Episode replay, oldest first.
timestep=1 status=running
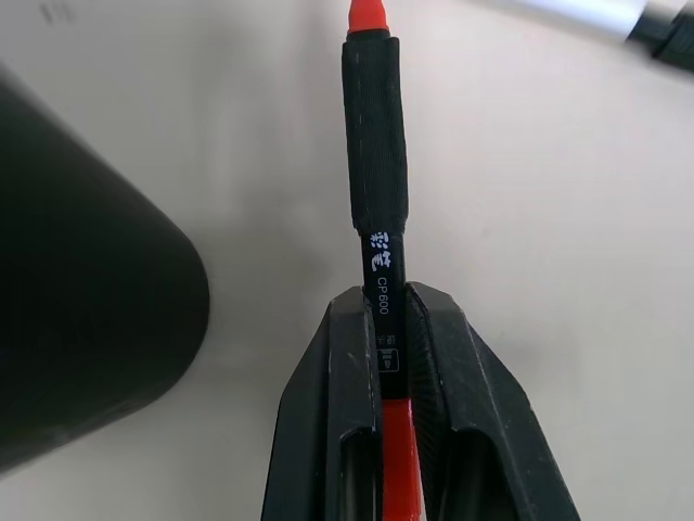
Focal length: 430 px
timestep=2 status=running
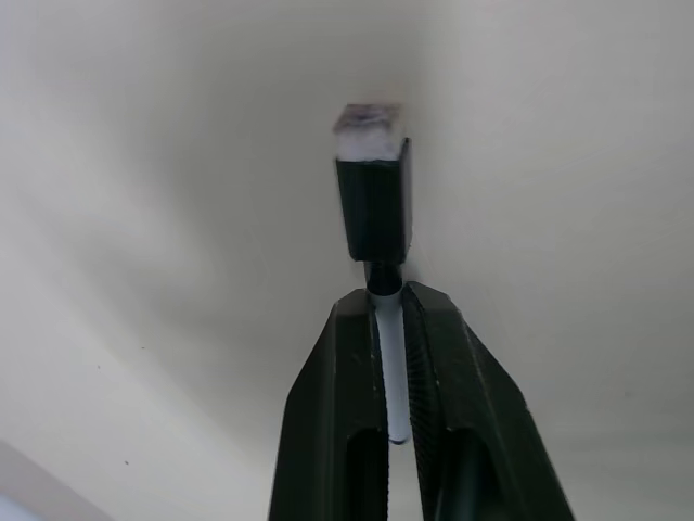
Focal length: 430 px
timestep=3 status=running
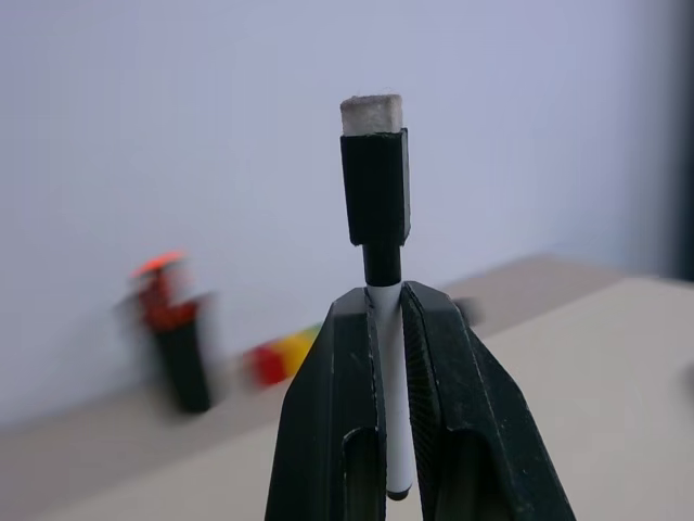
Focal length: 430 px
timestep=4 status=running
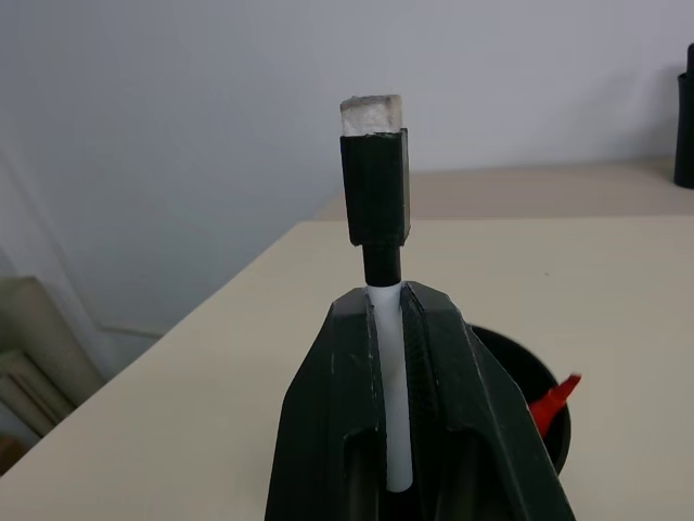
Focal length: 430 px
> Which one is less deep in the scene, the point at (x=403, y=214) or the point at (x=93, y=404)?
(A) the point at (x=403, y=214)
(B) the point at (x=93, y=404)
A
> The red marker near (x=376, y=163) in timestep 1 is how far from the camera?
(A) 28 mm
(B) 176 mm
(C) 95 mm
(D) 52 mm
C
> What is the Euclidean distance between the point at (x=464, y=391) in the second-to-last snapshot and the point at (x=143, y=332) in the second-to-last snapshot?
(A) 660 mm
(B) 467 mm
B
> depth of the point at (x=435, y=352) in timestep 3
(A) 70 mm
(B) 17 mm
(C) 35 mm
A
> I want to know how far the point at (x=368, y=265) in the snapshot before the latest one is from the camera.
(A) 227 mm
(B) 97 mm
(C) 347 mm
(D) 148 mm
B
